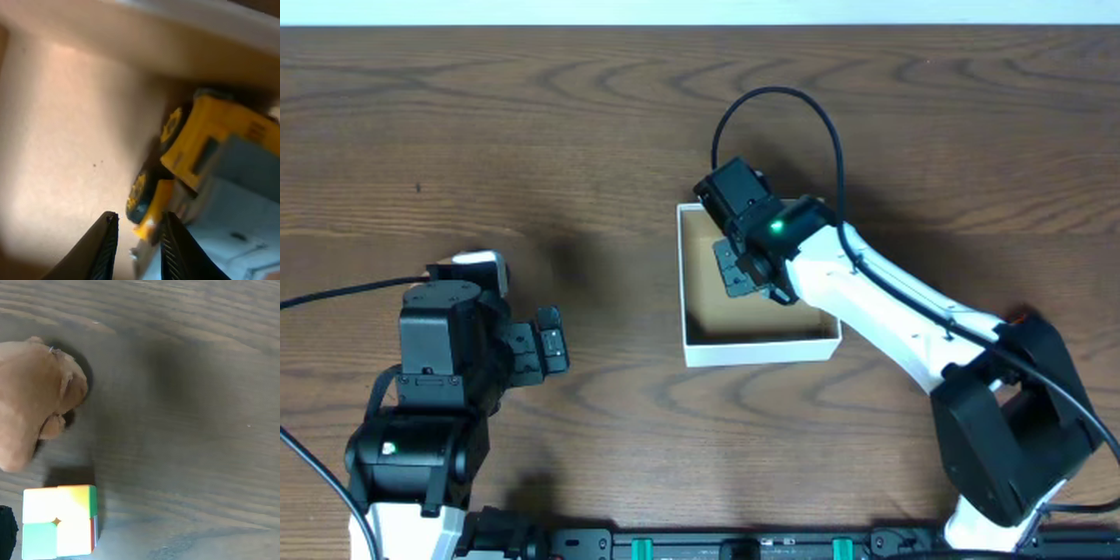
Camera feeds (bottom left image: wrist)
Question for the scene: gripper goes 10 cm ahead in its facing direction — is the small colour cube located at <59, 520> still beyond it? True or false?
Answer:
false
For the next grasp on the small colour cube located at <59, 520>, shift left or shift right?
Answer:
left
